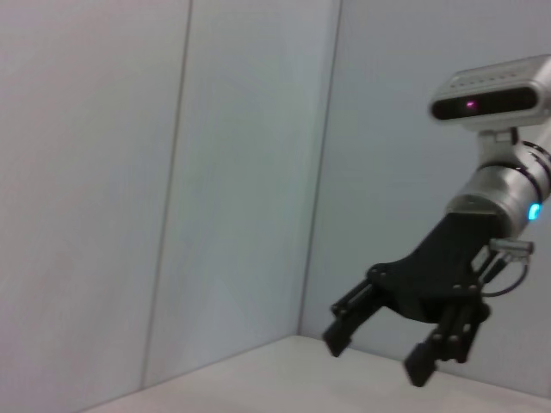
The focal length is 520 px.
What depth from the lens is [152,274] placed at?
571mm

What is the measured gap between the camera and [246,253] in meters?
0.74

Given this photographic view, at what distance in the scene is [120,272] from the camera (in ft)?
1.73

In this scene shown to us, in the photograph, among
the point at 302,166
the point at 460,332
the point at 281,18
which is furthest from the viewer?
the point at 302,166

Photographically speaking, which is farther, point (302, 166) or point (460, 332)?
point (302, 166)

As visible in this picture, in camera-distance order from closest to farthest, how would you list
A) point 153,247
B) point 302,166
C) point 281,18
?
point 153,247
point 281,18
point 302,166

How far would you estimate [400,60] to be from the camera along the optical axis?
34.16 inches

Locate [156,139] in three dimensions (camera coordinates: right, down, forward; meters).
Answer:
(-0.119, -0.073, 0.551)

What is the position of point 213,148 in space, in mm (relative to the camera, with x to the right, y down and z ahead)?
(-68, -75, 642)

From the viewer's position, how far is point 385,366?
0.79 meters

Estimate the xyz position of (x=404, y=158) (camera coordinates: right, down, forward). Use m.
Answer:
(0.218, -0.082, 0.853)

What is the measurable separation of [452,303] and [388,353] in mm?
486

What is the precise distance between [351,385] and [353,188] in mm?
334

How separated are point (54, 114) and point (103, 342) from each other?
0.740 ft

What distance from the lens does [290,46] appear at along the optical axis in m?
0.78

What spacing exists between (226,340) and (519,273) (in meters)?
0.43

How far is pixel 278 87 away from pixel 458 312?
47.4cm

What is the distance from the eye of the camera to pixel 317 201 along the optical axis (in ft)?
3.02

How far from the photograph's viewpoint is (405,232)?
2.770ft

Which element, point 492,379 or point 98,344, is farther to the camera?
point 492,379

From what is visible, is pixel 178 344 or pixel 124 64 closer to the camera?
pixel 124 64

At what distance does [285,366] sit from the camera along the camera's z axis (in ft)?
2.40

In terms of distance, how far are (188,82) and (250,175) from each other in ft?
0.59
